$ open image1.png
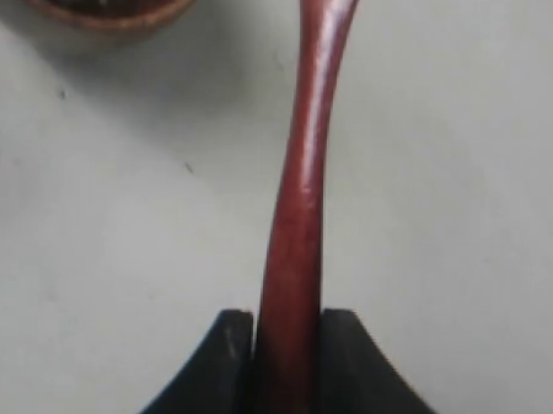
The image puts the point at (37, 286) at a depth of 23 cm.
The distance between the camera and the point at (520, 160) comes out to 33 cm.
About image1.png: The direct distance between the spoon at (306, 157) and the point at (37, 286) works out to 16 cm.
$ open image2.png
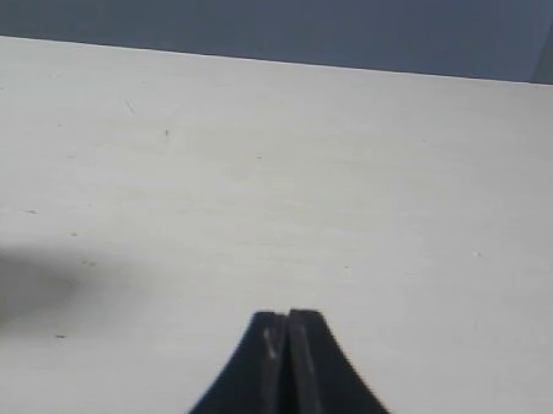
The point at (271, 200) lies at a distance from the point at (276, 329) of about 35 cm.
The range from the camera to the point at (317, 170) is 49 cm.
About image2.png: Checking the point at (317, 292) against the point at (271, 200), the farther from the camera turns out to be the point at (271, 200).
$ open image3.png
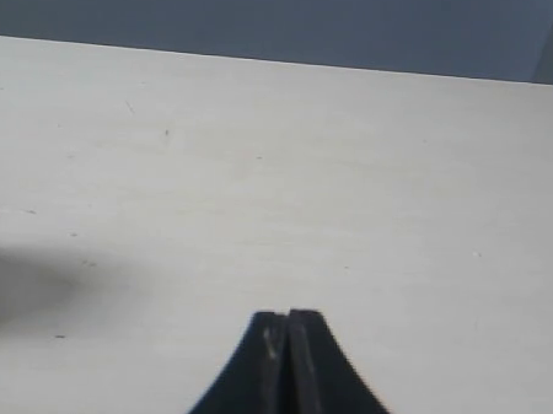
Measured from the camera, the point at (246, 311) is 36 cm away.
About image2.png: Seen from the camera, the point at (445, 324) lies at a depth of 37 cm.
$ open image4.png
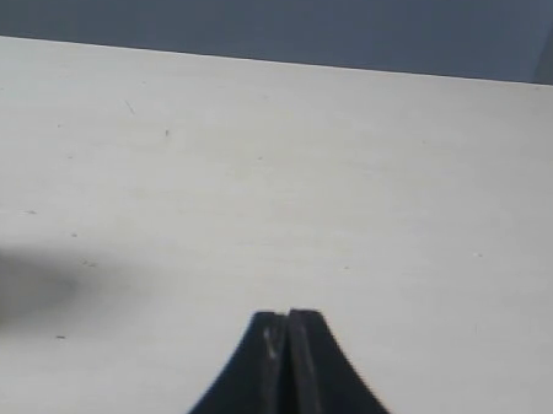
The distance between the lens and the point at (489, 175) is 51 cm.
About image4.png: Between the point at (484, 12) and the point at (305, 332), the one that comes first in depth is the point at (305, 332).
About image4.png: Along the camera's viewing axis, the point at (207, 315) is 36 cm out.
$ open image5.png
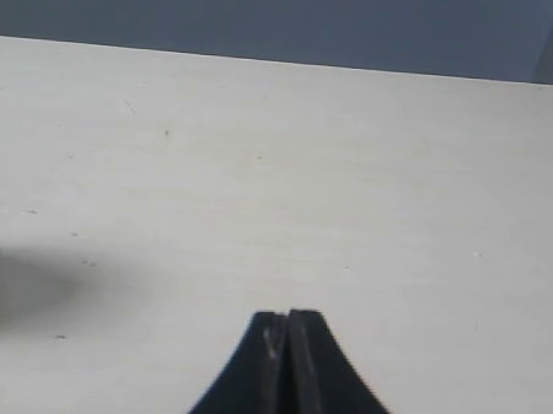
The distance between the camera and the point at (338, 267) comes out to 40 cm.
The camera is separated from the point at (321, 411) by 8 cm.
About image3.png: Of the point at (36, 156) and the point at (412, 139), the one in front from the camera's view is the point at (36, 156).
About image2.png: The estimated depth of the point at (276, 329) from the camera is 11 cm.
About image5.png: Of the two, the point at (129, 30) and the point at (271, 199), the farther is the point at (129, 30).
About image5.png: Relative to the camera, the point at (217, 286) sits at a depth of 38 cm.
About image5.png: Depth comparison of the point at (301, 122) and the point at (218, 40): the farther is the point at (218, 40).
